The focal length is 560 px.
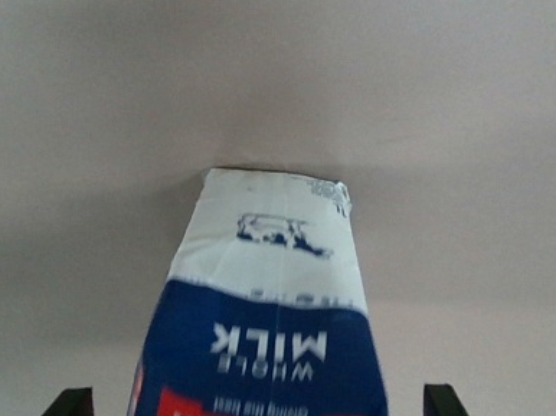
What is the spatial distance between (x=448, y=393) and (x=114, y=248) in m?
0.214

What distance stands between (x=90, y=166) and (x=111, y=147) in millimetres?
16

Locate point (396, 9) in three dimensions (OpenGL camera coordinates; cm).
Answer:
(5.4, 9.1, -25.1)

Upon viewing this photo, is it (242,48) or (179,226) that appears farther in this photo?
(179,226)

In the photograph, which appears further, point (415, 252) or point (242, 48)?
point (415, 252)

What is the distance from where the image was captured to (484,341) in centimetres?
33.6

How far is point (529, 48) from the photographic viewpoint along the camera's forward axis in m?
0.258

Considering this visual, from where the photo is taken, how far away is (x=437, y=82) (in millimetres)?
266

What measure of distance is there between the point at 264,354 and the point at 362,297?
0.051 metres

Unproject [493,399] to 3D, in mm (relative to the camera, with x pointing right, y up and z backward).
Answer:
(139, -123, -357)

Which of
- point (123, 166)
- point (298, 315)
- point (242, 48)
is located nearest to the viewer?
point (298, 315)

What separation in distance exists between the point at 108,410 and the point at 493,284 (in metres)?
0.250

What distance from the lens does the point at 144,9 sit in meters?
0.251

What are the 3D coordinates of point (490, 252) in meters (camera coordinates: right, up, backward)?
(0.119, -0.025, -0.308)

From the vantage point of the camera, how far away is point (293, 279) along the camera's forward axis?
19.1 centimetres

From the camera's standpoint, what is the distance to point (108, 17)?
0.253 meters

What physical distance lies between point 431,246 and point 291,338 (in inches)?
6.38

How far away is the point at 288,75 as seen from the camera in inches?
10.41

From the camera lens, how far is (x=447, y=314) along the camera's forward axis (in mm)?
327

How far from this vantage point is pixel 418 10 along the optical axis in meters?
0.251

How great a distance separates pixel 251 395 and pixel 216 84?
0.162 m

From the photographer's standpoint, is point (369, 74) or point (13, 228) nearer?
point (369, 74)

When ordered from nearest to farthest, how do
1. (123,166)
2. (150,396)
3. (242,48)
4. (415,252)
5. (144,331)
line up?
(150,396)
(242,48)
(123,166)
(415,252)
(144,331)
